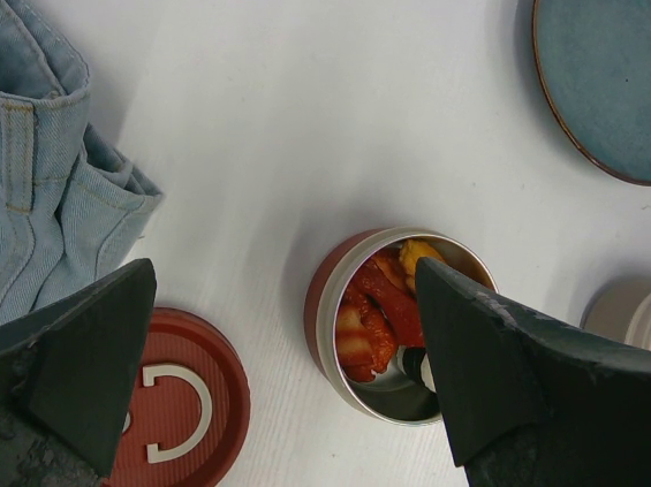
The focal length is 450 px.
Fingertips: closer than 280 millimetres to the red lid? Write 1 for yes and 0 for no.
1

